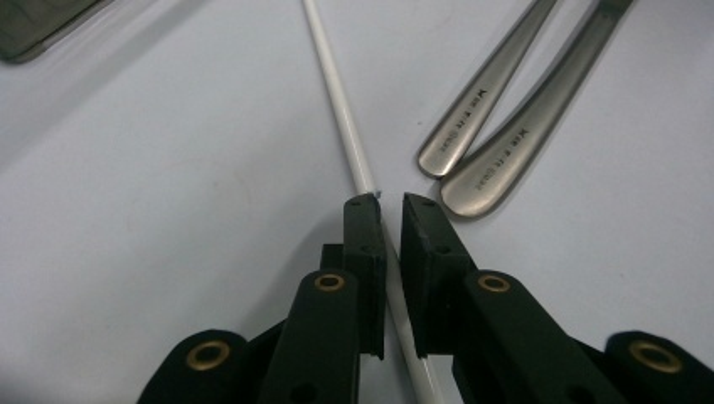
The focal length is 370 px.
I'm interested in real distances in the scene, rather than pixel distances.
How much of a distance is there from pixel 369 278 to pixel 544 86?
10.5 centimetres

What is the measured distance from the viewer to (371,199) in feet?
0.325

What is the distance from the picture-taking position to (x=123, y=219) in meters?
0.117

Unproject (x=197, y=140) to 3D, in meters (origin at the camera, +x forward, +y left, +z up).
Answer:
(0.127, 0.056, 0.022)

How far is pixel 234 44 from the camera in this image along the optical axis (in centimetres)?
14.2

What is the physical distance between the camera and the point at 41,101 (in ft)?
0.435

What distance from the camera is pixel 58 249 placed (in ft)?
0.373

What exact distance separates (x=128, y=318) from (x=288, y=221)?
54 millimetres

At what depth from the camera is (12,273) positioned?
11.1 cm

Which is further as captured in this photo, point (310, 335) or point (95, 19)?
point (95, 19)

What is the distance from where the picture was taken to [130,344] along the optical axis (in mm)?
104

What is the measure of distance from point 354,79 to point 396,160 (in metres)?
0.037

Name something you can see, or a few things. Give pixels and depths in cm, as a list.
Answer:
- stick (337, 93): 13.4 cm

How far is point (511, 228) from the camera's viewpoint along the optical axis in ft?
0.384

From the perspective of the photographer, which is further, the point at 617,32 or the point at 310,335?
the point at 617,32

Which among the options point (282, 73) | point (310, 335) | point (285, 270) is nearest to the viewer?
point (310, 335)

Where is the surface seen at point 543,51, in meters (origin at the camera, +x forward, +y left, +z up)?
(0.142, -0.073, 0.059)

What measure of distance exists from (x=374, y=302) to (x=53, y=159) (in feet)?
0.407
